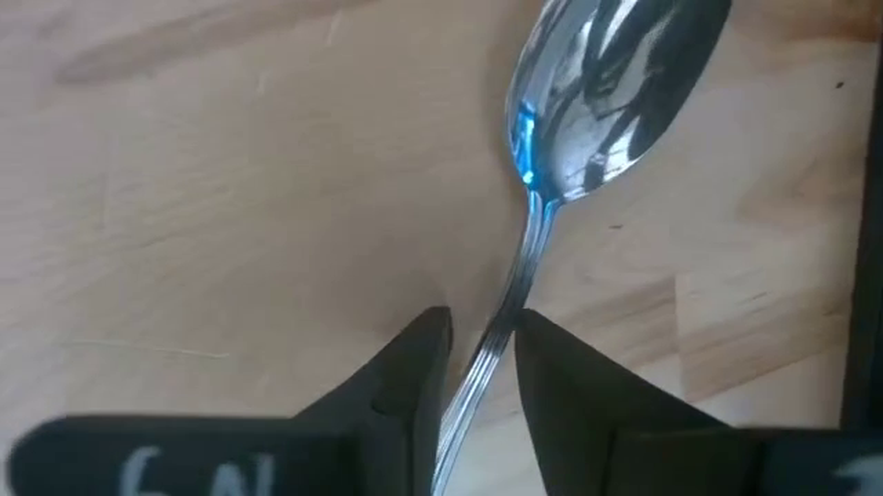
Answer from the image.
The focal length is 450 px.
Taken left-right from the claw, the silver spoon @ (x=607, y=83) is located 2.4 centimeters right.
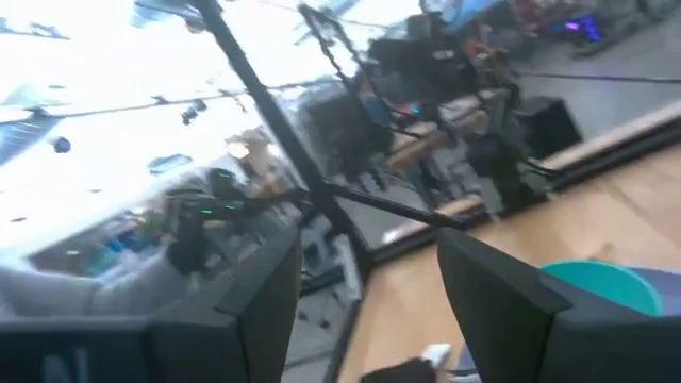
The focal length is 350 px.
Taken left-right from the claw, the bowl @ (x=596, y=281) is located 23.4 centimeters right.
